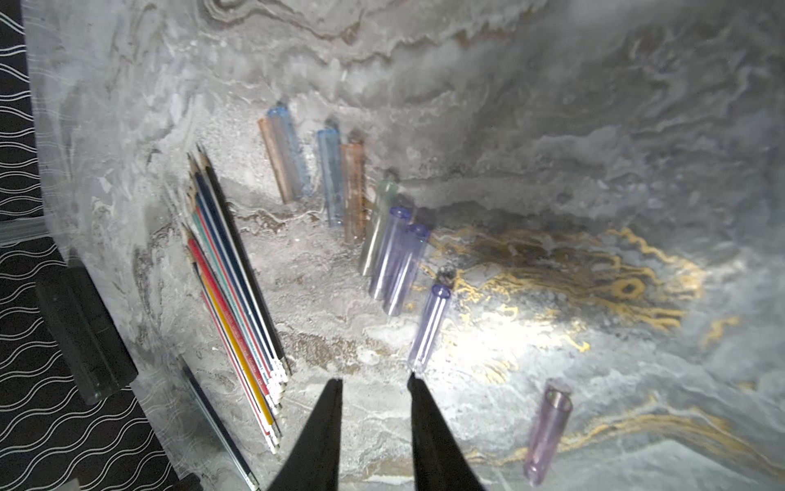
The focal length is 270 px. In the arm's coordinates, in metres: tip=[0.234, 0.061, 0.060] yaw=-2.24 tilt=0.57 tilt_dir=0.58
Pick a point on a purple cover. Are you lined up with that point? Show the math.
Purple cover: at (429, 327)
Spot straight below the gripper: (437, 320)
Offset right in the image ≈ -0.004 m
Offset up in the image ≈ -0.006 m
Image right, in the arm's axes = (cos(yaw), sin(yaw)) = (cos(-2.24), sin(-2.24)) = (-0.620, -0.784)
Image up, in the arm's axes = (-sin(yaw), cos(yaw)) = (0.784, -0.620)
Move = offset right × image right + offset up × image up = -0.004 × (-0.620, -0.784) + (-0.006) × (0.784, -0.620) = (-0.002, 0.007) m
Target = tip + move = (0.234, 0.061) + (-0.002, 0.007) = (0.232, 0.068) m
Distance to move = √((-0.002)² + 0.007²) = 0.007 m
Lined up (within 0.02 m)? 0.007 < 0.02, so yes
